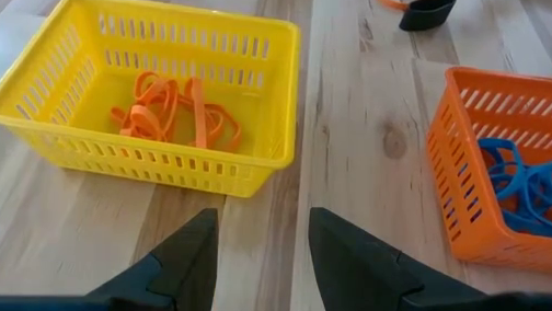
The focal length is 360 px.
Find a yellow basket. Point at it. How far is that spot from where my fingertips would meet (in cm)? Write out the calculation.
Where the fingertips would meet: at (268, 225), depth ≈ 11.0 cm
Yellow basket: at (107, 38), depth ≈ 24.5 cm
Forward = object depth − fingertip depth = 24.5 − 11.0 = 13.5 cm
Right of the fingertips ≈ -9.9 cm
Down from the fingertips ≈ -10.6 cm
Distance = √(forward² + right² + down²) = √(13.5² + (-9.9)² + (-10.6)²) = 19.8 cm
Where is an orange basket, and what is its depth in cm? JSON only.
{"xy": [524, 110], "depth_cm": 22.6}
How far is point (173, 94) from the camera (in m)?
0.234
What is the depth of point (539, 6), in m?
0.368
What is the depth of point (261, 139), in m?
0.238
